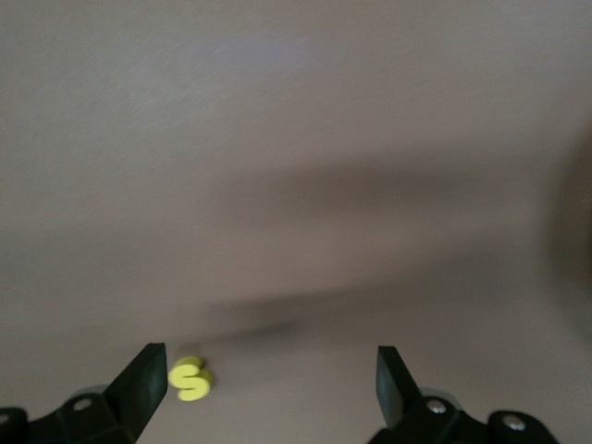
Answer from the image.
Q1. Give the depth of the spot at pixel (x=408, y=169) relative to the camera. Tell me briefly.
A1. The spot at pixel (x=408, y=169) sits about 18.7 cm away.

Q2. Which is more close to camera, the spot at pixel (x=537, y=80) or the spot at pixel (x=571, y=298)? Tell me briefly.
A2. The spot at pixel (x=537, y=80) is the nearer one.

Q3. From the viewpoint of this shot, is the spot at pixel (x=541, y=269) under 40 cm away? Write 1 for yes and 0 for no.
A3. 1

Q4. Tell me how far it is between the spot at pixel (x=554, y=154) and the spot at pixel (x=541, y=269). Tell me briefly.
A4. Looks like 6.4 cm.

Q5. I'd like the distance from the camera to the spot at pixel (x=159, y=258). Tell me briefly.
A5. The depth is 19.8 cm.

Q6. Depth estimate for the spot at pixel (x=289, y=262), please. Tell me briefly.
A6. Its depth is about 19.9 cm.

